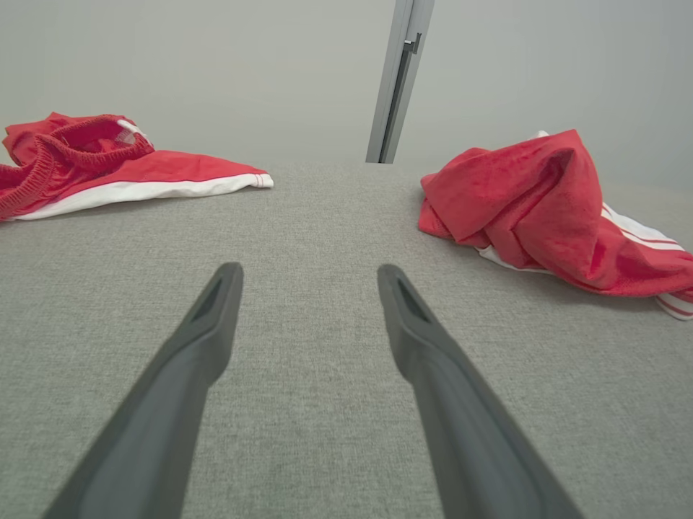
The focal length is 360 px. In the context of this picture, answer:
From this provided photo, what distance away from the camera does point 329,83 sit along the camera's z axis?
0.684 metres

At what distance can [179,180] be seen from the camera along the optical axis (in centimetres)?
32.9

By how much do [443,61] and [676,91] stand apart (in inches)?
20.68

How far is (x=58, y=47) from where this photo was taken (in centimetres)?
58.4

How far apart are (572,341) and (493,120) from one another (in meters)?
0.651

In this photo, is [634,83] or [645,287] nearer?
[645,287]

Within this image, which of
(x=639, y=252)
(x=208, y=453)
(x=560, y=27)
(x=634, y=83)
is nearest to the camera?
(x=208, y=453)

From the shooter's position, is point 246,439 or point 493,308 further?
point 493,308

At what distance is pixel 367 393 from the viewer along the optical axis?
20.1 cm

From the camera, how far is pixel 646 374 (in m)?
0.239

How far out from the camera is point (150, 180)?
12.29 inches

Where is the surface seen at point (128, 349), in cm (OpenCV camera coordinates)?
(-12.6, 5.2, 19.7)

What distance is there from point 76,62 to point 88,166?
50.1 cm

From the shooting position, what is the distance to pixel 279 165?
43.1 centimetres

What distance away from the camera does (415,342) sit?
7.8cm

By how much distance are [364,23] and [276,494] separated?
2.338 feet

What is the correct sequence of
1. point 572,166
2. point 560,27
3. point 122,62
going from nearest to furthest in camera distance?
point 572,166 → point 122,62 → point 560,27

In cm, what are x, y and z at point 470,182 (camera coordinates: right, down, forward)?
(9.5, -6.1, 28.2)

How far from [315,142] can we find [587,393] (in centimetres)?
66.0

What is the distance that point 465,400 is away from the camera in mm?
65

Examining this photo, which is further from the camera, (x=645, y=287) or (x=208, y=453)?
(x=645, y=287)

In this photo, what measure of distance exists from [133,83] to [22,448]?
0.697 m

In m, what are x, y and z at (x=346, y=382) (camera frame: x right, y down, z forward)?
(0.000, 0.069, 0.203)
